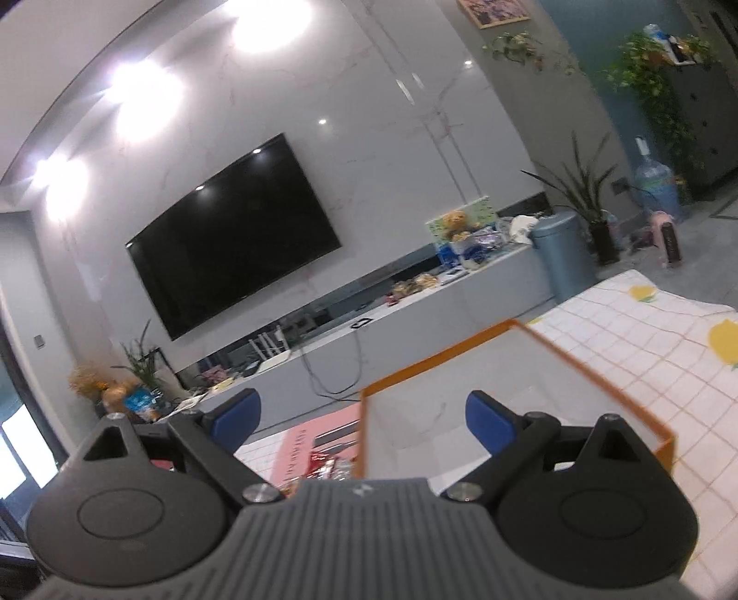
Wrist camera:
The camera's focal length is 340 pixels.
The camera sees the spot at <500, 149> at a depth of 1.62 meters.
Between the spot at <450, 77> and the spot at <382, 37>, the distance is 0.45 meters.
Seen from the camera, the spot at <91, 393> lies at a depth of 1.89 meters.
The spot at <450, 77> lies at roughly 1.54 meters from the camera.
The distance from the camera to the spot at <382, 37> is 1.49 meters.
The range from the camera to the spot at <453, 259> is 1.73 meters.
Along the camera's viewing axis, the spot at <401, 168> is 1.67 meters out.
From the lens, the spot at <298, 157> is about 1.66 meters away.
